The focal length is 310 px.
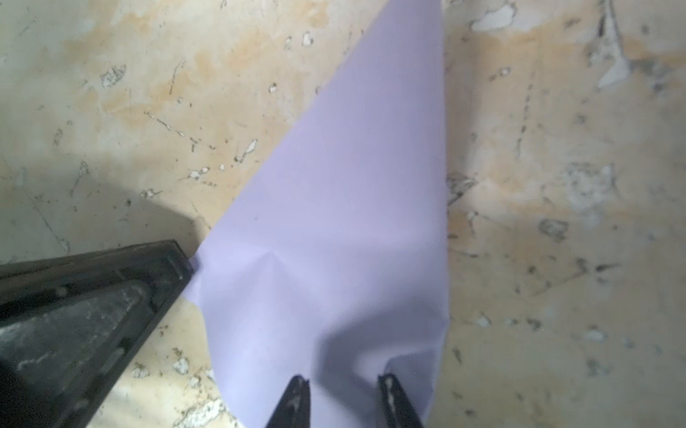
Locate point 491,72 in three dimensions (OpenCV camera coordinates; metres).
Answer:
(0.040, -0.036, 0.086)

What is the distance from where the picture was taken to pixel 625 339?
7.9cm

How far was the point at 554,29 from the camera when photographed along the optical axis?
0.266 feet

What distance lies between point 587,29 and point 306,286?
0.101m

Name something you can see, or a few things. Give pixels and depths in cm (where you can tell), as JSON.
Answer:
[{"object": "worktop", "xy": [72, 69], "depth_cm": 13.5}, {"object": "purple paper", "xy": [348, 179]}]

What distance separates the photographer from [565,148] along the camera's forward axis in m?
0.081

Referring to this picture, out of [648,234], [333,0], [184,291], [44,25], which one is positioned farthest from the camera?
[44,25]

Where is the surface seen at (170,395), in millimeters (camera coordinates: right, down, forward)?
(-72, 71, 125)

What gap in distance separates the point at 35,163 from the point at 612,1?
0.747ft

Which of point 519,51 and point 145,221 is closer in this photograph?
point 519,51

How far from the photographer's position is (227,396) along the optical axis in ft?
0.375

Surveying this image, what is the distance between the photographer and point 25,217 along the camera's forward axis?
0.489 ft

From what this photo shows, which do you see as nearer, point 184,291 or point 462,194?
point 462,194

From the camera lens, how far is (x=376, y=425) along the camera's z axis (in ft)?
0.293

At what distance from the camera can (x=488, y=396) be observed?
8.8 cm

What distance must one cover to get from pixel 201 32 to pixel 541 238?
0.130 metres

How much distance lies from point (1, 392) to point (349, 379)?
3.87 inches

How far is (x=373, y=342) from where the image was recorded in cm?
9.5
